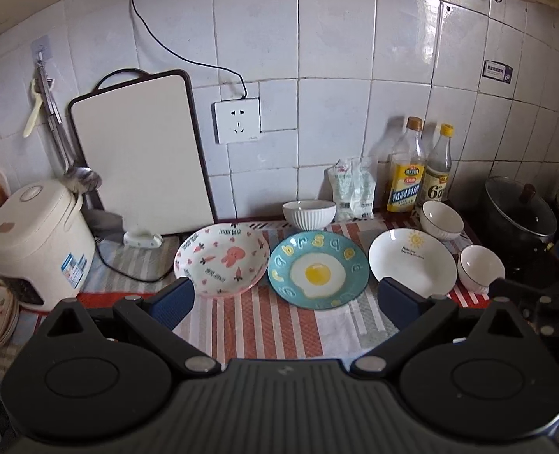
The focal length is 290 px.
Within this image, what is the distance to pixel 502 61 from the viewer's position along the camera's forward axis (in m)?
0.468

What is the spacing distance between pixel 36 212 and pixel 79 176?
0.125 m

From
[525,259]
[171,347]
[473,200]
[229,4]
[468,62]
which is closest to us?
[171,347]

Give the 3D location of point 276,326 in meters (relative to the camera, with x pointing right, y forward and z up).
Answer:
(-0.005, 0.498, -0.179)

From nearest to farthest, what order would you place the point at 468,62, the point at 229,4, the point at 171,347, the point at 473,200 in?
the point at 171,347
the point at 229,4
the point at 468,62
the point at 473,200

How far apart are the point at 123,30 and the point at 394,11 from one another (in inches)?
20.28

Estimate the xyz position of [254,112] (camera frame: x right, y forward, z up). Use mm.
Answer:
(-51, 537, 224)

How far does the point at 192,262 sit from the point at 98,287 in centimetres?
23.5

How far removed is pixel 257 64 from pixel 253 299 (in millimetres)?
442

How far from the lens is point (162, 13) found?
1.242 ft

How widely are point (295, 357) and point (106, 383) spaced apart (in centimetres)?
44.8

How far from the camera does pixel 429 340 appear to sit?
0.070 m

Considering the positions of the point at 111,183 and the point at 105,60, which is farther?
the point at 111,183

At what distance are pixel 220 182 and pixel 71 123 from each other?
0.374 meters

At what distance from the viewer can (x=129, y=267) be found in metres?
0.594

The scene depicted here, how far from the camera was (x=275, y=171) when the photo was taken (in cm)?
64.2

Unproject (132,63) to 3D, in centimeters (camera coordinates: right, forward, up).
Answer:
(-28.0, 43.1, 30.5)

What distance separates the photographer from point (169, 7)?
1.224 ft

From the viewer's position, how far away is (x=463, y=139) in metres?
0.624

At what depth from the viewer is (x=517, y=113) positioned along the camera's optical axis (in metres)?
0.568

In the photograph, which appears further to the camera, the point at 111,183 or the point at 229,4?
the point at 111,183

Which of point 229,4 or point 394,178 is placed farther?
point 394,178

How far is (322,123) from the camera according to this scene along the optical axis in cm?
57.4
